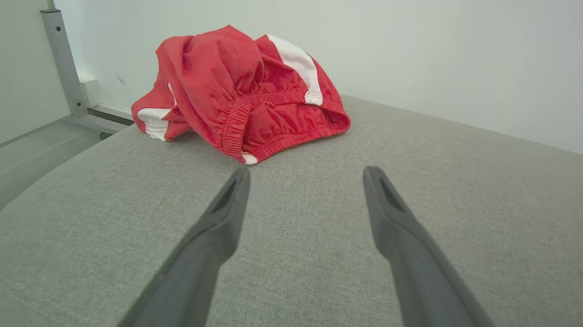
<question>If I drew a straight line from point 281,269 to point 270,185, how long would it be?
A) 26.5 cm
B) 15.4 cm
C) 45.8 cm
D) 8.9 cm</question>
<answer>D</answer>
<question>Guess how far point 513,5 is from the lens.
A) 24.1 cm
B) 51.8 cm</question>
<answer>B</answer>
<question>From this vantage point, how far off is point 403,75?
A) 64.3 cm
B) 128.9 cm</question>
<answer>A</answer>
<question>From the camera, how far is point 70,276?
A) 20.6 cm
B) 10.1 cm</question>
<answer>A</answer>
